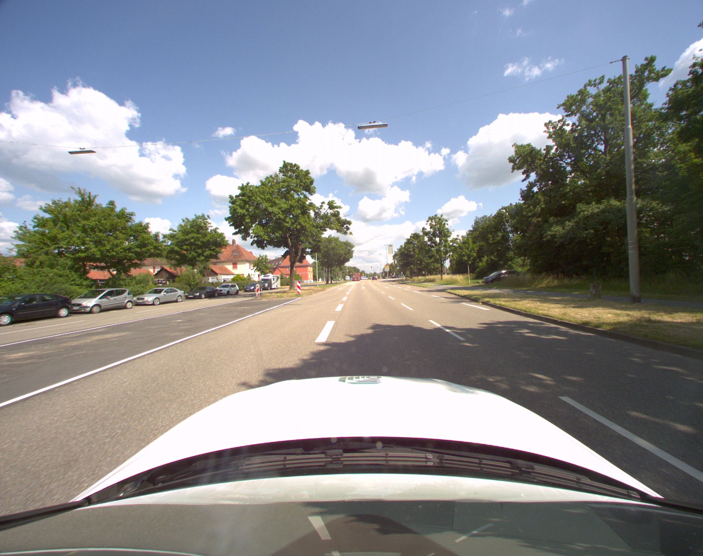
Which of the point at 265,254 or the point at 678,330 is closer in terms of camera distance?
the point at 678,330

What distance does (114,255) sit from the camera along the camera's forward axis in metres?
22.2

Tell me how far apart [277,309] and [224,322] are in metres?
3.57

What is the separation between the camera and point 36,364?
501cm

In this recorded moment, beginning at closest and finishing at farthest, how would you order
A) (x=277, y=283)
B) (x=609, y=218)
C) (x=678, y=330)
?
1. (x=678, y=330)
2. (x=609, y=218)
3. (x=277, y=283)

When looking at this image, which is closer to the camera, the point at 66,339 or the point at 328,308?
the point at 66,339

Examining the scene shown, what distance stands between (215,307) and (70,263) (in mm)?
11806

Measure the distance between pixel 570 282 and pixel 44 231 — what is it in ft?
122

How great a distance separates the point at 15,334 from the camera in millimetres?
9432

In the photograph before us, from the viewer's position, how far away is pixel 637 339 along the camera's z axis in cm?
581

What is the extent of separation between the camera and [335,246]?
56979 millimetres

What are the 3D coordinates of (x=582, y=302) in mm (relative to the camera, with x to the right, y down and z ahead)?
(9646, 1077, 11197)

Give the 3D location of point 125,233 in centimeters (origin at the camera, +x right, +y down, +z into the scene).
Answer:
(-1947, -355, 2221)

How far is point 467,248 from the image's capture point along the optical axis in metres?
36.7

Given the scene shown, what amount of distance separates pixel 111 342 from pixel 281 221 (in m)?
18.1

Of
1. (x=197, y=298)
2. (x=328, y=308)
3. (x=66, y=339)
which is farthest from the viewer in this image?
(x=197, y=298)

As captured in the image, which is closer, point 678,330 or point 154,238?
point 678,330

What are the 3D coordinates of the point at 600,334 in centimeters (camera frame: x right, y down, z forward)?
(621, 145, 669)

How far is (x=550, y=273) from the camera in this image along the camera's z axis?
25636 millimetres

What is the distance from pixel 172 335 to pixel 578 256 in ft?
92.5

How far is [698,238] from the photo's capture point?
482 inches

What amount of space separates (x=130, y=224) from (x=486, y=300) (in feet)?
100

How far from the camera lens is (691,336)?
17.0ft
